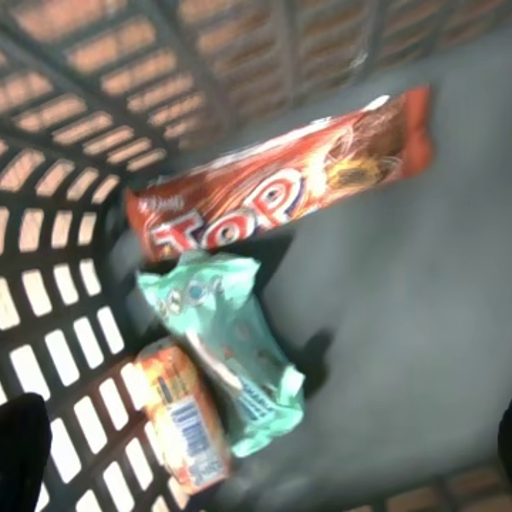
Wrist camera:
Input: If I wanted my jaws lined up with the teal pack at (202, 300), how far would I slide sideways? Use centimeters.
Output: left 3.7 centimeters
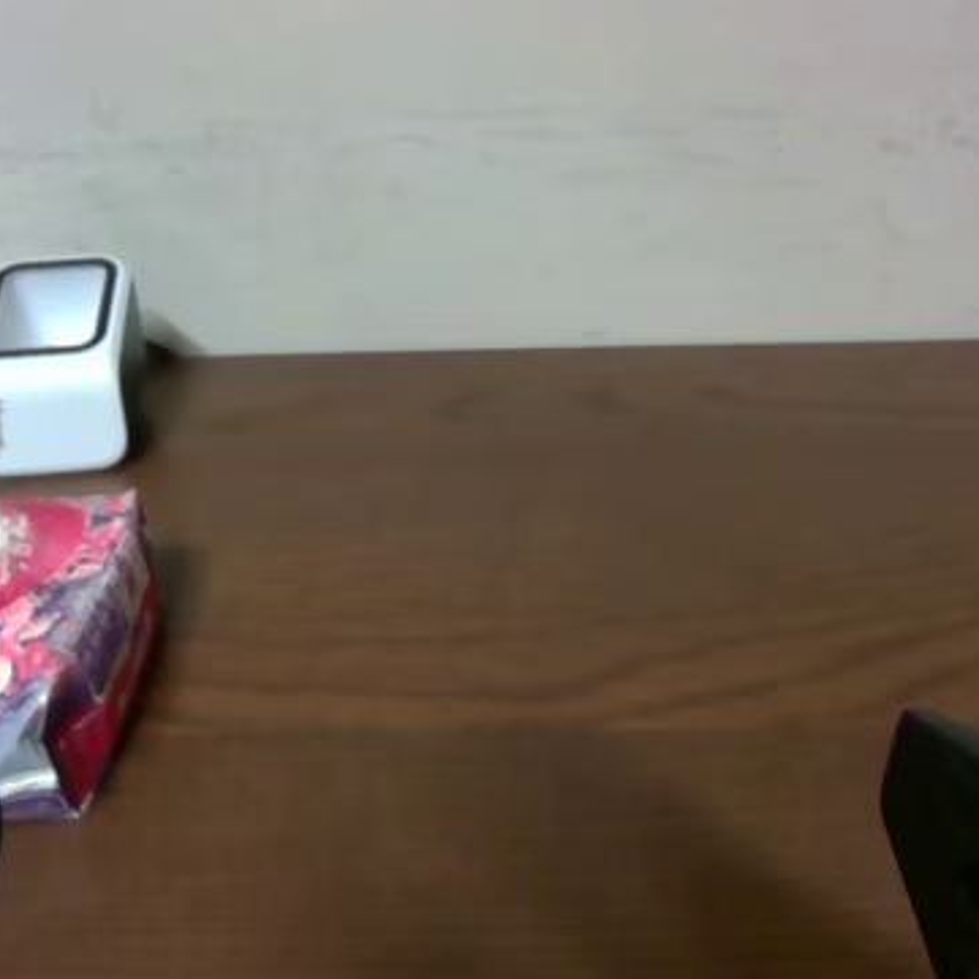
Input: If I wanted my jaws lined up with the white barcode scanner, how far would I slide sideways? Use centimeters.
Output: left 20.4 centimeters
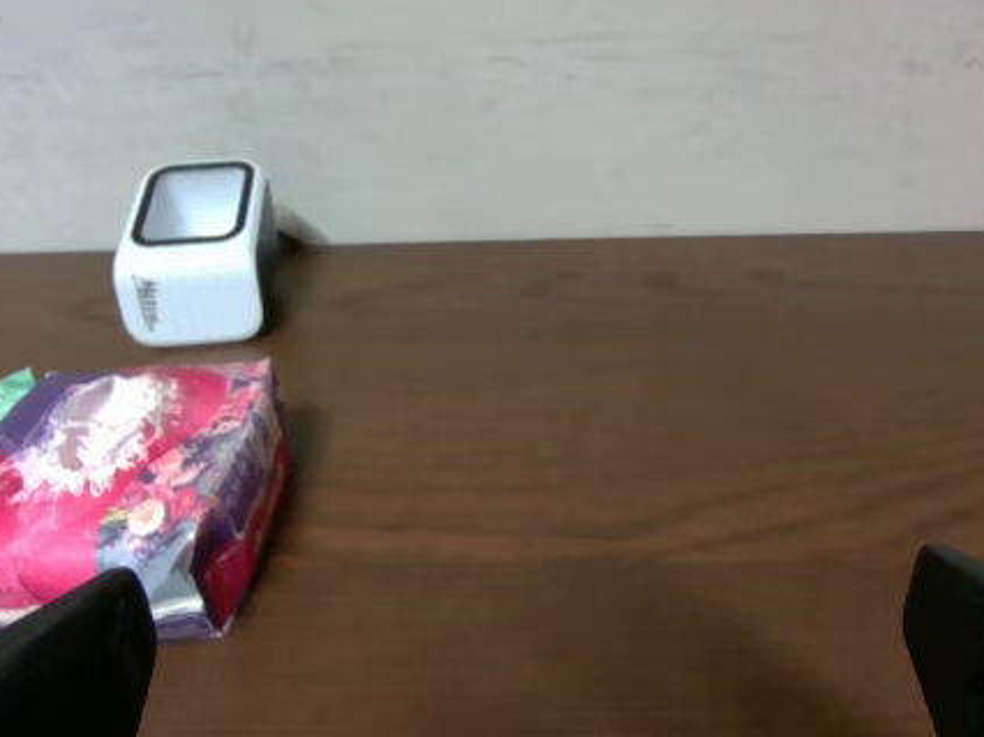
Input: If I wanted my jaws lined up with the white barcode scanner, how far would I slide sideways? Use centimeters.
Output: left 19.7 centimeters
